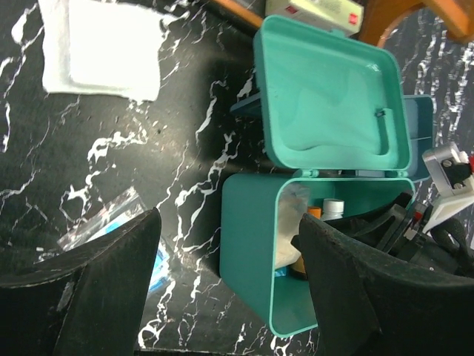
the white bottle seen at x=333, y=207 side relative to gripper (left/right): right
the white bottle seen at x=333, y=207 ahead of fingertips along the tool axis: 16.0 cm
